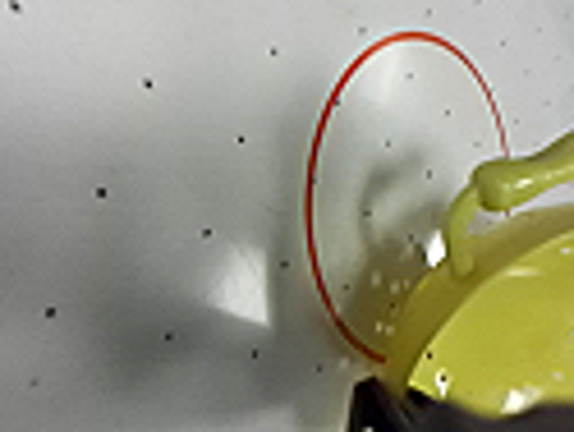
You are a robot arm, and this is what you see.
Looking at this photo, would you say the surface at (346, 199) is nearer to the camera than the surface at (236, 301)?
Nope
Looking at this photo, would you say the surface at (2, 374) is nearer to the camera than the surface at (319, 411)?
Yep
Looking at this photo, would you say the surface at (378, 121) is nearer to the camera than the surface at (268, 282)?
Nope
